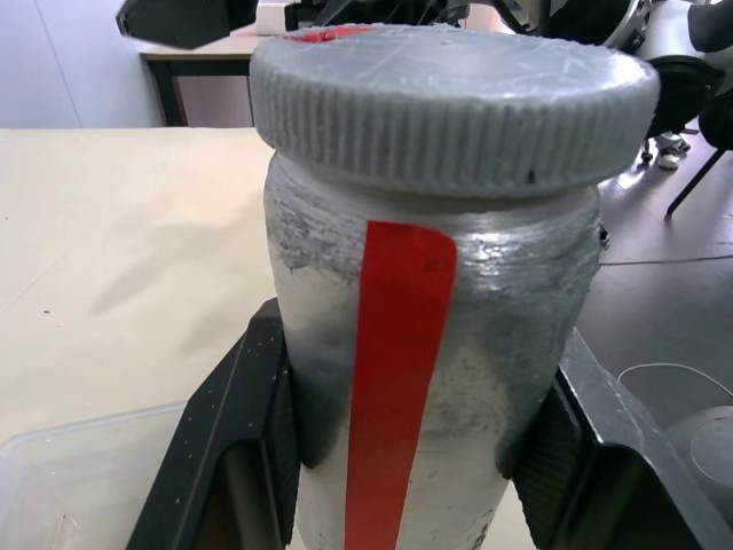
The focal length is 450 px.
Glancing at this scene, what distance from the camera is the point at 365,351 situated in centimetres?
5.8

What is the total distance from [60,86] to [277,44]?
0.945 meters

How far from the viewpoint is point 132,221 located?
43.6 cm

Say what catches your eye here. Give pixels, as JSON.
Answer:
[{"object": "clear jar", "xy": [436, 379]}, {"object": "ribbed grey lid", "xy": [452, 99]}]

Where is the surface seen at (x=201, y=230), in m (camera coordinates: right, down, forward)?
(-0.153, -0.042, 0.415)

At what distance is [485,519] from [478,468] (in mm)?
23

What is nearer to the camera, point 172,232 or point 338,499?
point 338,499

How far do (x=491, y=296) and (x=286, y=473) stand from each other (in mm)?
41

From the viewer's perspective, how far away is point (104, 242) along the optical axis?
40.6 centimetres

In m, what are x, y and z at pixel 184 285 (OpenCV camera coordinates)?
(-0.138, 0.007, 0.343)

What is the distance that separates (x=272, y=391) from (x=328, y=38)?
0.172 ft

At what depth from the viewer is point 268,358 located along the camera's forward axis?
6.9cm

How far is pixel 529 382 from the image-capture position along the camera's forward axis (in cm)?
6.1

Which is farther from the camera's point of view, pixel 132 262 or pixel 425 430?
pixel 132 262

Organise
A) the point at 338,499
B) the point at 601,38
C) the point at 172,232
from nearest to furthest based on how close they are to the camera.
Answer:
1. the point at 338,499
2. the point at 601,38
3. the point at 172,232

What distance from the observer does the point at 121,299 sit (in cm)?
33.3

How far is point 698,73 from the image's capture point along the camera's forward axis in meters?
0.303

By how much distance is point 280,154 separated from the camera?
2.39 inches
